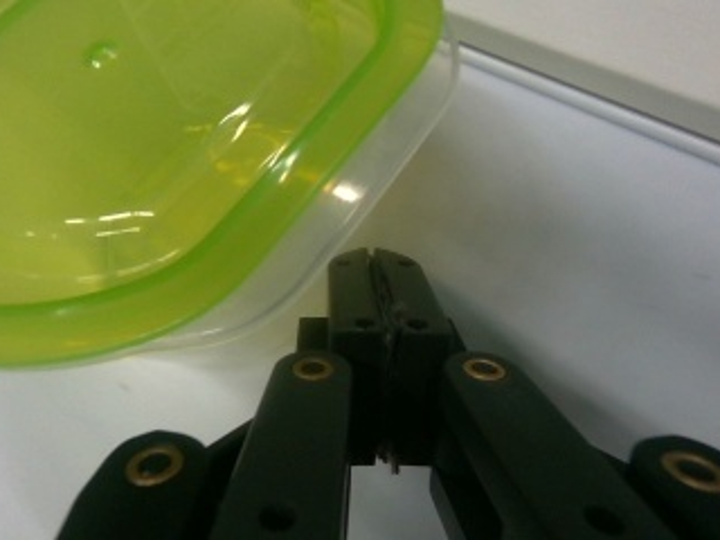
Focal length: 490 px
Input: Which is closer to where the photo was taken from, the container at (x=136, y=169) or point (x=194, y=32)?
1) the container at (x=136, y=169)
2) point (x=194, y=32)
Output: 1) the container at (x=136, y=169)
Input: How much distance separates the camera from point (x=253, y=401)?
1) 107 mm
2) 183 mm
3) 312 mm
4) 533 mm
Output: 1) 107 mm
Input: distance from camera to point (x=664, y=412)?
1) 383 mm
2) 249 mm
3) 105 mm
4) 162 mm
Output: 3) 105 mm
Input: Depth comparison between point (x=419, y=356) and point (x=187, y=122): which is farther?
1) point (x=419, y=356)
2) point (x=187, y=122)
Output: 2) point (x=187, y=122)
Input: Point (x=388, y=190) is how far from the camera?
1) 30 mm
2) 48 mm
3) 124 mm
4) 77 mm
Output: 3) 124 mm
